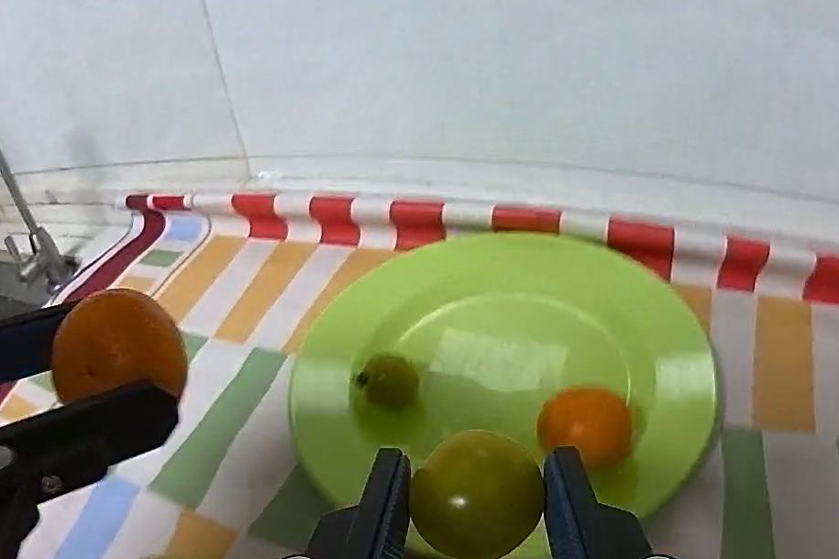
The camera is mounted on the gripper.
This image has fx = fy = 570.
Prompt: For someone standing across from the camera and looking straight back at it, is the green fruit at (476, 498) to the left or right of the small orange at (114, 341)?
Response: left

Prompt: To start with the rightmost of the two items in the image, which should the arm pick up, the green fruit at (476, 498) or the small orange at (114, 341)?
Response: the green fruit

